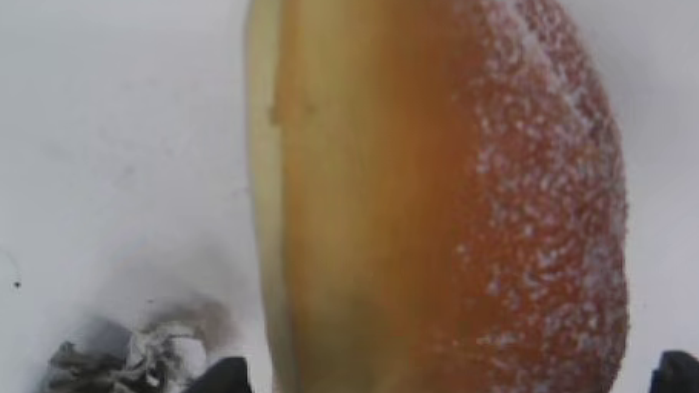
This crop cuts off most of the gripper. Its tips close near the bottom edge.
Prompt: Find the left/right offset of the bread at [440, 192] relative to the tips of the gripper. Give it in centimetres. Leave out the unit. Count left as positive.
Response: 0.1

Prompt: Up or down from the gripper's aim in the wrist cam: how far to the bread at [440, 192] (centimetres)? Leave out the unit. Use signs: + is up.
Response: 3.7

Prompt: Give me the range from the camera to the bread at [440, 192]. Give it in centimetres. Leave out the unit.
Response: 9.4

